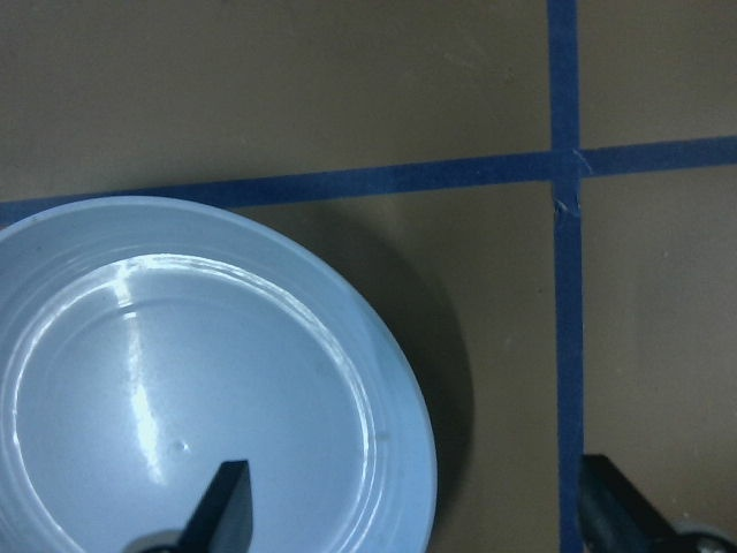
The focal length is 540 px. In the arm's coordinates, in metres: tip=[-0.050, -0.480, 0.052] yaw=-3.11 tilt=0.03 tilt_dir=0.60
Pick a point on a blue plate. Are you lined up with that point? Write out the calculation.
Blue plate: pixel (174, 369)
Going straight down, the gripper lands at: (406, 424)
Error right in the image ≈ -0.089 m
Error up in the image ≈ 0.019 m
Image right, in the arm's axes = (cos(yaw), sin(yaw)) = (cos(-3.11), sin(-3.11)) = (-1.000, -0.032)
Image up, in the arm's axes = (-sin(yaw), cos(yaw)) = (0.032, -1.000)
Move = error right × image right + error up × image up = -0.089 × (-1.000, -0.032) + 0.019 × (0.032, -1.000) = (0.090, -0.016) m
Goal = tip + move = (-0.050, -0.480) + (0.090, -0.016) = (0.040, -0.496) m
Distance to move = √(0.090² + (-0.016)²) = 0.091 m
Lined up (within 0.02 m)? 0.091 ≥ 0.02, so no
